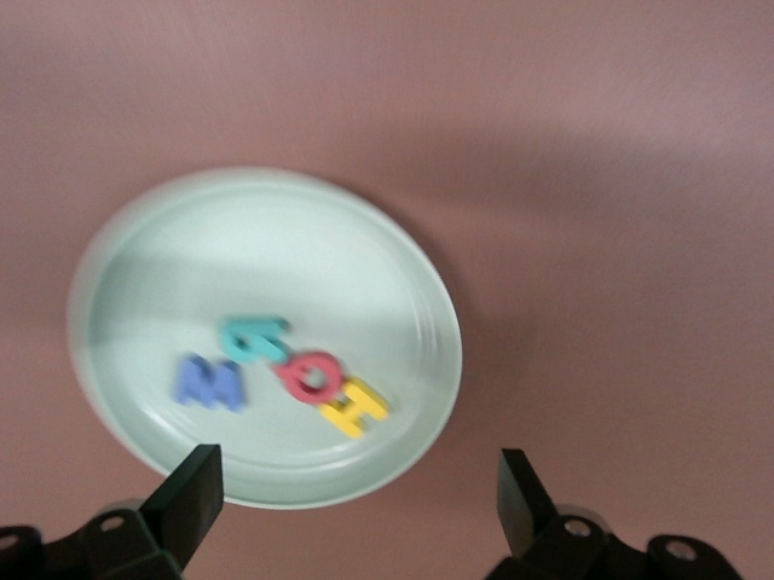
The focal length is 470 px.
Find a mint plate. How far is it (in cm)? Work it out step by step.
Location: (159, 261)
Opposite edges: (81, 260), (450, 414)
Apparent span = √((450 − 81)² + (414 − 260)²) = 400 px
Real span ≈ 21.4 cm
Depth = focal length × real span / apparent span = 470 × 21.4 / 400 = 25.1 cm
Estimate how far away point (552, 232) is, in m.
0.25
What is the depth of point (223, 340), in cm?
25.8
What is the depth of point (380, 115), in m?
0.22
